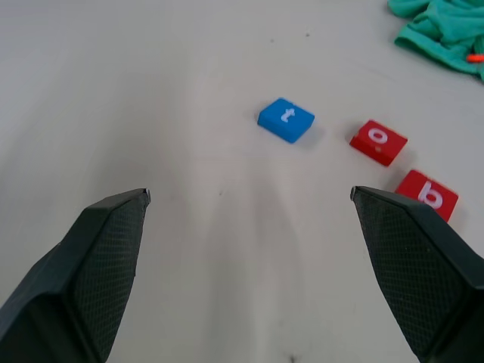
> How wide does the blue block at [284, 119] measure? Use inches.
The blue block at [284, 119]: about 1.3 in.
